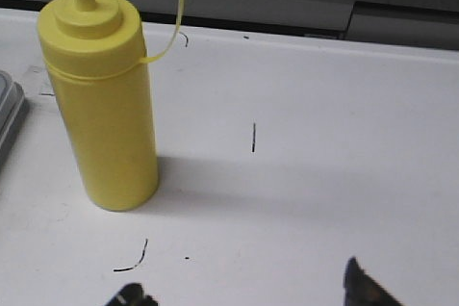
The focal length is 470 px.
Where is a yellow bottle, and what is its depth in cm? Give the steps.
Location: (90, 32)
Opposite edges: (56, 100), (147, 72)
Apparent size = sqrt((147 - 56)**2 + (100 - 72)**2) = 95 px
Real size ~ 6.0 cm
Distance = focal length * real size / apparent size = 470 * 6.0 / 95 = 29.7 cm
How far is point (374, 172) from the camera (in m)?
0.449
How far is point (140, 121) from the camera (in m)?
0.331
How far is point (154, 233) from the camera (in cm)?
39.0
